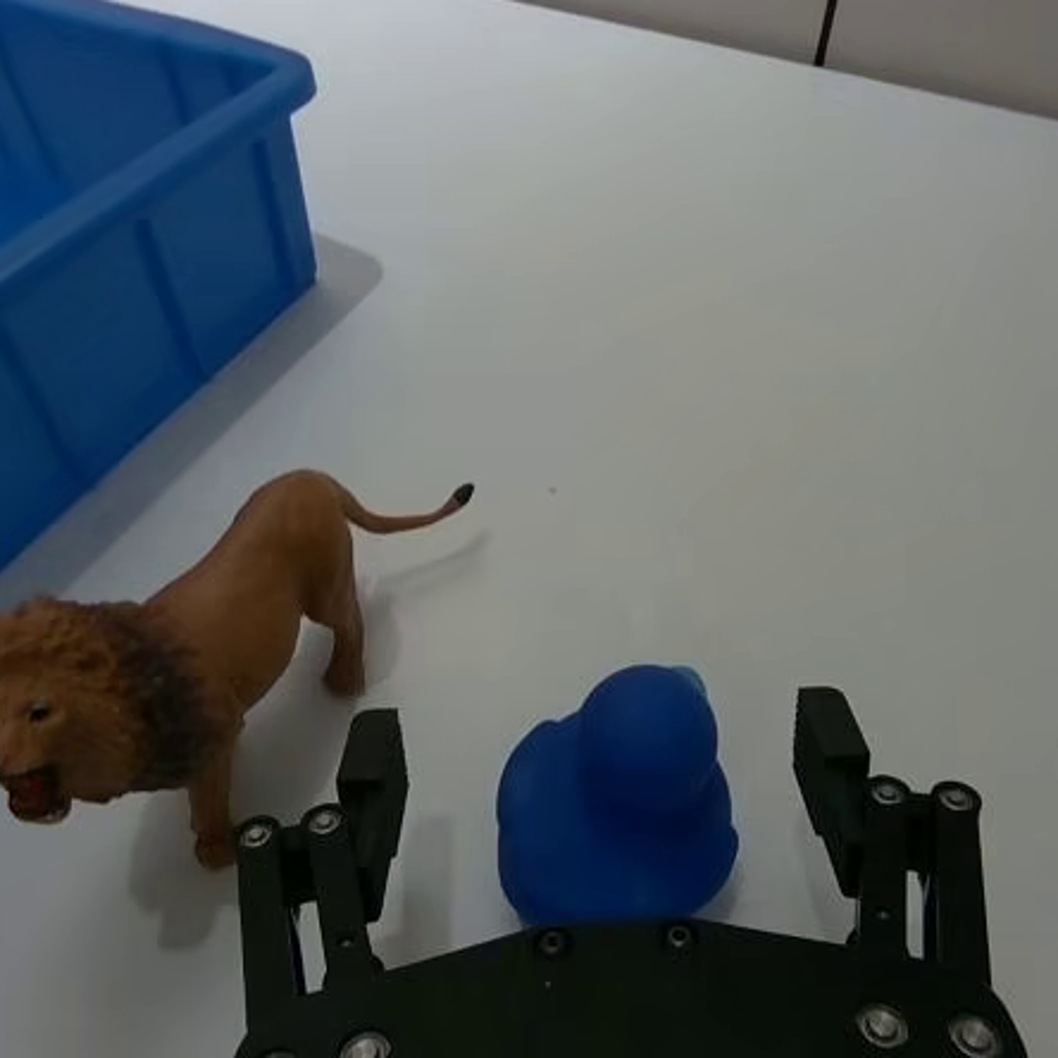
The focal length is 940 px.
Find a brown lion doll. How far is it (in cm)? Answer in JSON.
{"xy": [103, 701], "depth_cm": 14.3}
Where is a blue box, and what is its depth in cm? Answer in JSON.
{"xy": [8, 356], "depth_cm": 21.0}
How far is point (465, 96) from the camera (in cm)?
40.5
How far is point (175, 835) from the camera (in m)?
0.19
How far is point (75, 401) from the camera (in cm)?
23.4
